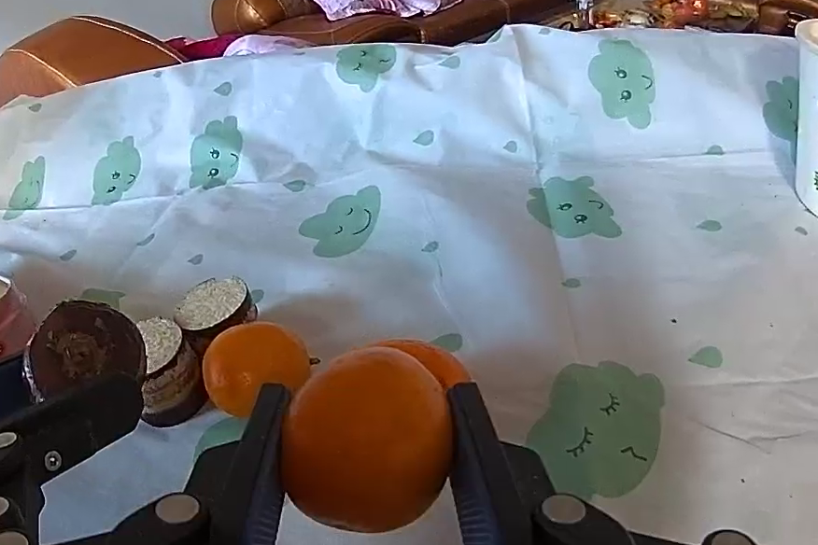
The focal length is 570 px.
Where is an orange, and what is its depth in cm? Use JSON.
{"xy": [366, 449], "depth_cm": 9.5}
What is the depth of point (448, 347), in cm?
22.1
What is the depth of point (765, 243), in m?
0.23
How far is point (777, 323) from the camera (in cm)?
19.0
